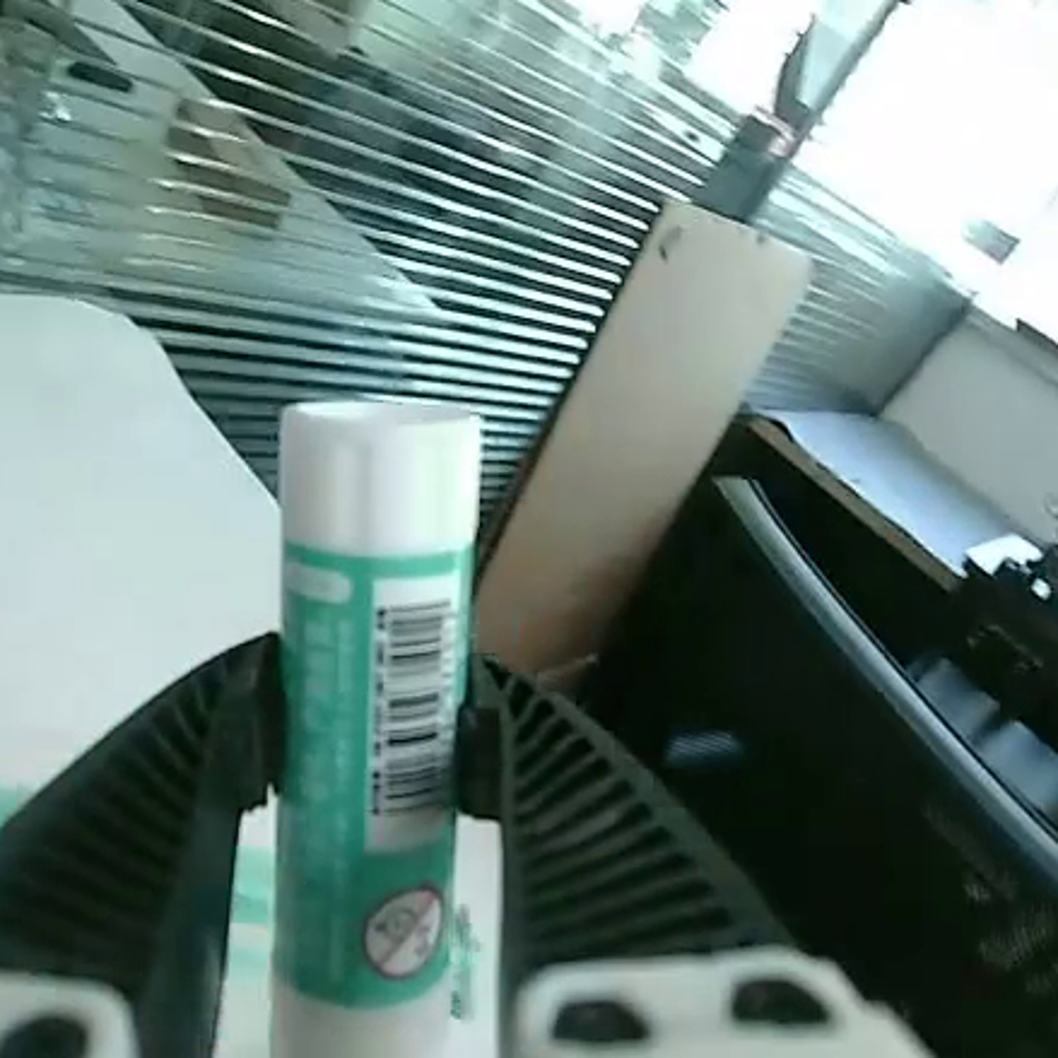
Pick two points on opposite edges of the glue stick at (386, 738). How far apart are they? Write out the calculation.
Real size ≈ 2.0 cm
Opposite edges: (284, 737), (457, 740)
Size in pixels = sqrt((457 - 284)^2 + (740 - 737)^2) = 173 px
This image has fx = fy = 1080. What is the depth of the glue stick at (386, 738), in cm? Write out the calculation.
Depth = focal length * real size / size in pixels = 1080 * 2.0 / 173 = 12.5 cm
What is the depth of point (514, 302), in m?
1.139
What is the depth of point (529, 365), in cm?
122.5
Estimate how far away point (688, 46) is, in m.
1.040
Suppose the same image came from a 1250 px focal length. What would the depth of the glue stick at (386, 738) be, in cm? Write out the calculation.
Depth = focal length * real size / size in pixels = 1250 * 2.0 / 173 = 14.5 cm
